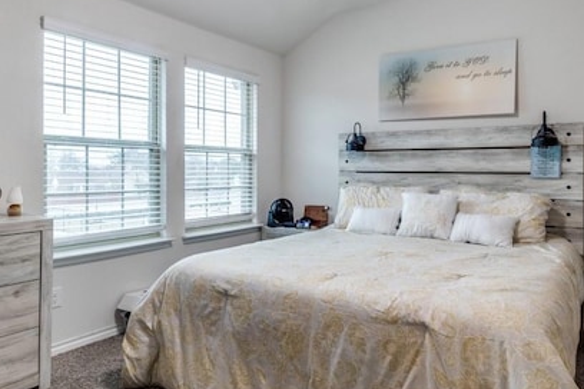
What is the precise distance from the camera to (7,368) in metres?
2.34

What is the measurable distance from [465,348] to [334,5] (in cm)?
349

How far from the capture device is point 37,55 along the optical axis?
2855mm

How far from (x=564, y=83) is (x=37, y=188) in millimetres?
3707

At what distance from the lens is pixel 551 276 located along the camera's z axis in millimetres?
1986

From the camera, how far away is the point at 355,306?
1709 millimetres

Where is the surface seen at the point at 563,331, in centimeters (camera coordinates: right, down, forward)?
(99, 50, 158)

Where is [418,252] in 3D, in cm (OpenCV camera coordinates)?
(75, 34, 258)

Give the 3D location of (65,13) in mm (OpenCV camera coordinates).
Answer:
(-1455, -1170, 2959)

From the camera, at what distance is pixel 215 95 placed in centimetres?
410

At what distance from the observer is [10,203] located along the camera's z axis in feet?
8.49

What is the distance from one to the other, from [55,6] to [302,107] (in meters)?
2.36

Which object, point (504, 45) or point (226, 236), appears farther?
point (226, 236)

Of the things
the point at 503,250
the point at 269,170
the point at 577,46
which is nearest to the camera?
the point at 503,250

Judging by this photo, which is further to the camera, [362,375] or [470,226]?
[470,226]

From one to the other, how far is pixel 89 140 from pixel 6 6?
0.91m

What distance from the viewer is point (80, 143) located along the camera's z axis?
3132 millimetres

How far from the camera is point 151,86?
11.7 feet

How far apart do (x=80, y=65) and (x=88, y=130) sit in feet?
1.45

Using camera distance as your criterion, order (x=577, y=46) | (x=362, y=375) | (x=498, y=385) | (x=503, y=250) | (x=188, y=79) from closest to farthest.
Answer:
(x=498, y=385), (x=362, y=375), (x=503, y=250), (x=577, y=46), (x=188, y=79)

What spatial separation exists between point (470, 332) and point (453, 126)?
2.58 m

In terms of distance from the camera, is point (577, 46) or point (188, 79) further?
point (188, 79)

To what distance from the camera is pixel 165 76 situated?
3583 millimetres
